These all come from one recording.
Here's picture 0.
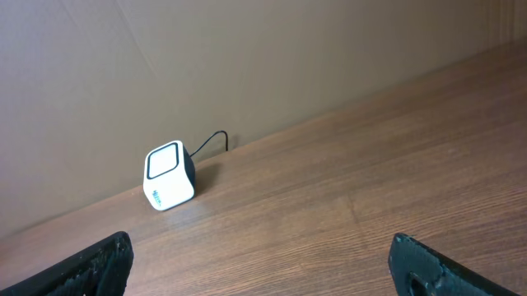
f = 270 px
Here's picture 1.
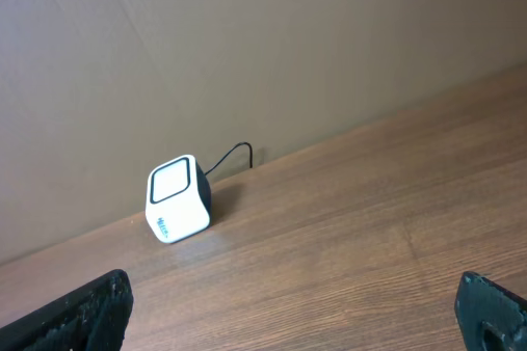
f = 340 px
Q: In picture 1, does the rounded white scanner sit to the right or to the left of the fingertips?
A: Left
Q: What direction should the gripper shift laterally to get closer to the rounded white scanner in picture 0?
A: Left
